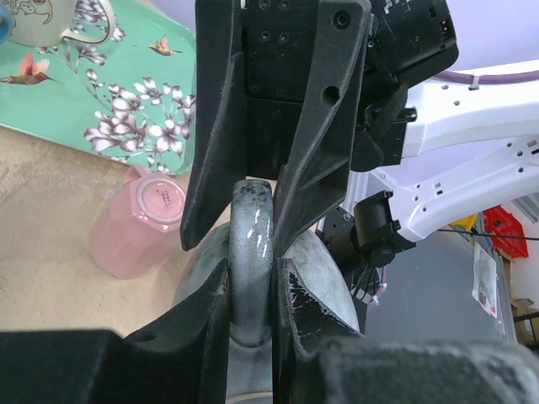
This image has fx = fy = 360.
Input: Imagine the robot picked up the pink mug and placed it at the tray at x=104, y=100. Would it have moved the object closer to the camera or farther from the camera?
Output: farther
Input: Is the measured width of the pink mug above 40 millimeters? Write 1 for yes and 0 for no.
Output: 1
